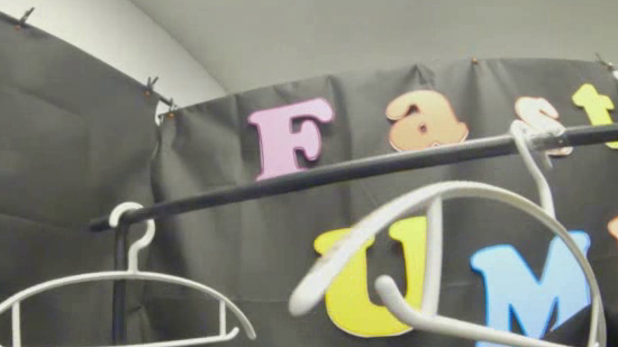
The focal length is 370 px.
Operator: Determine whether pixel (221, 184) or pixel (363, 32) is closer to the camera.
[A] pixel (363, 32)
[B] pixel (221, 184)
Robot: [B]
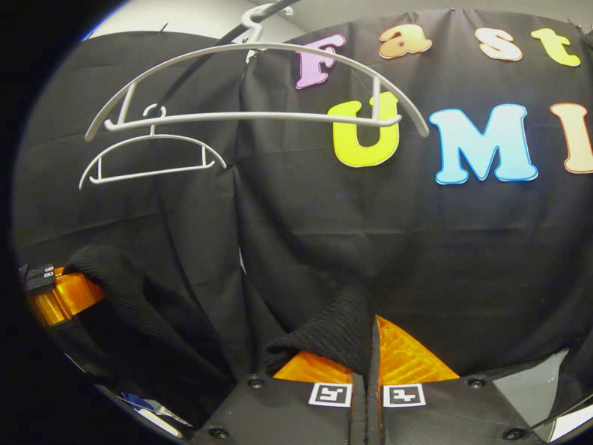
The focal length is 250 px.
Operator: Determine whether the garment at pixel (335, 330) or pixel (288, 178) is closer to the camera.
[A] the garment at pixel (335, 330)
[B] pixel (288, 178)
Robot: [A]
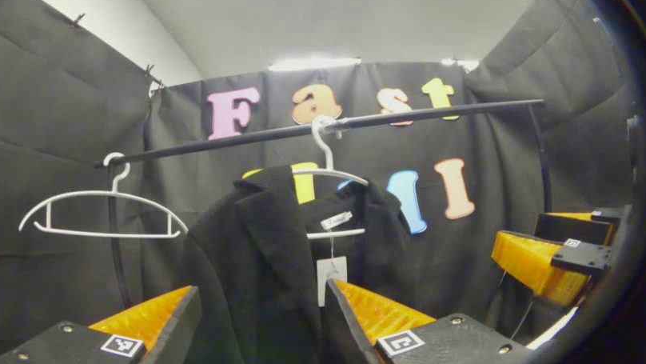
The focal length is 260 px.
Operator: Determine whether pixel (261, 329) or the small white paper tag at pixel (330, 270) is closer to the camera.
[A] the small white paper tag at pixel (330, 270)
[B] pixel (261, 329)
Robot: [B]
